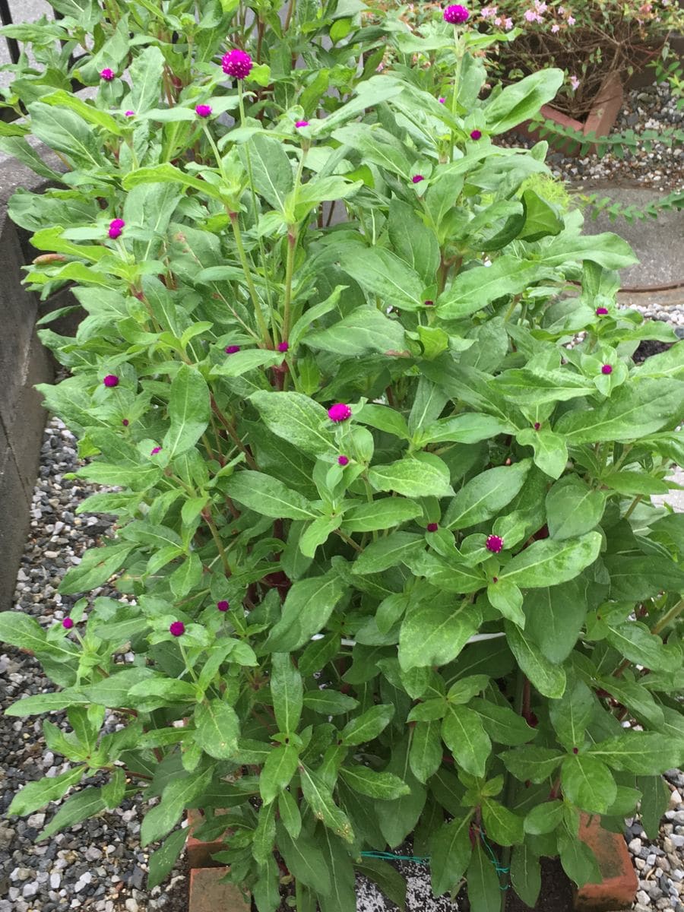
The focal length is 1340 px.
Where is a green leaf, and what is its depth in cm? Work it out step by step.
Location: (552, 561)
Opposite edges: (500, 578), (601, 543)
Size in pixels = sqrt((601 - 500)^2 + (578 - 543)^2) = 107 px
Real size ≈ 9.0 cm
Distance from the camera = focal length * real size / size in pixels = 1340 * 9.0 / 107 = 112.7 cm
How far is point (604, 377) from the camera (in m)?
1.126
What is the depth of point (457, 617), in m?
1.153
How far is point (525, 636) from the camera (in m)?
1.172
